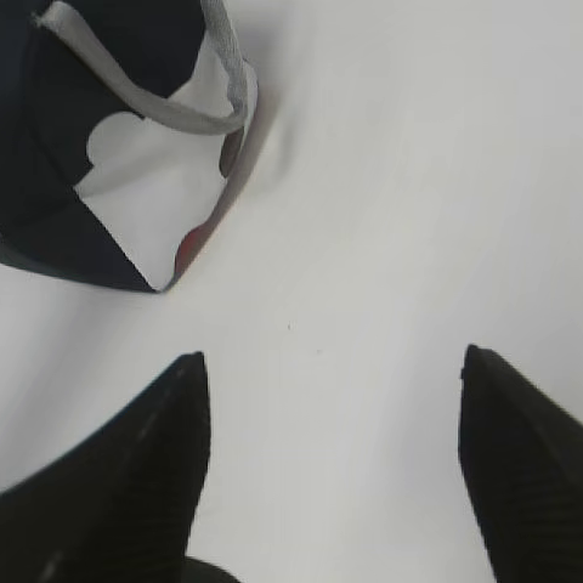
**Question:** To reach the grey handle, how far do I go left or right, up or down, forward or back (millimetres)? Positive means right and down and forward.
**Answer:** [-123, -64, 211]

